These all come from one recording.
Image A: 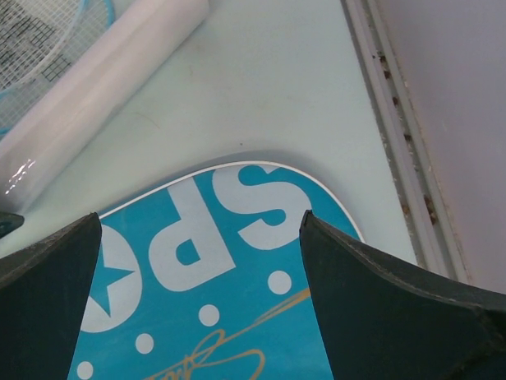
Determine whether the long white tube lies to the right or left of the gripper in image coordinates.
left
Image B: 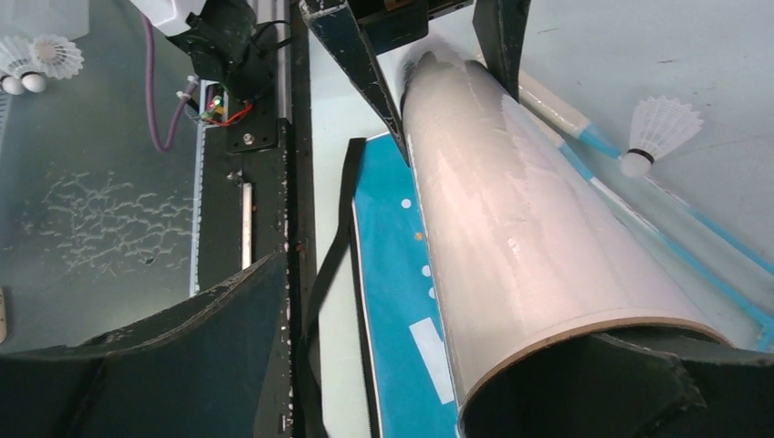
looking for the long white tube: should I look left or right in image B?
right
